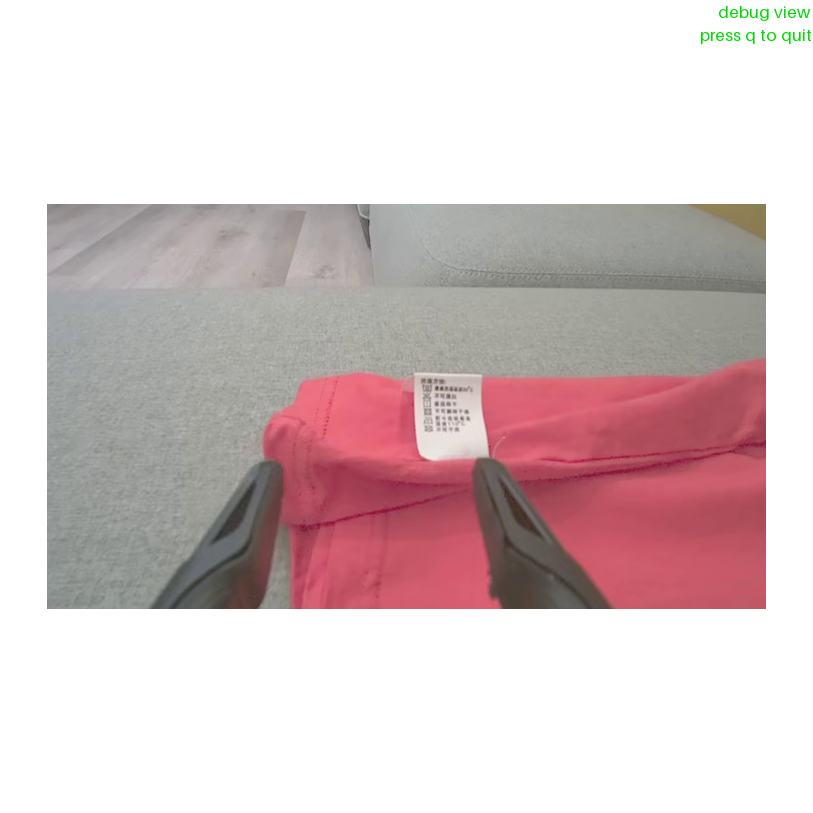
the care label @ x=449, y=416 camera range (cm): 18.1
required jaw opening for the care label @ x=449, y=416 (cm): 2.6
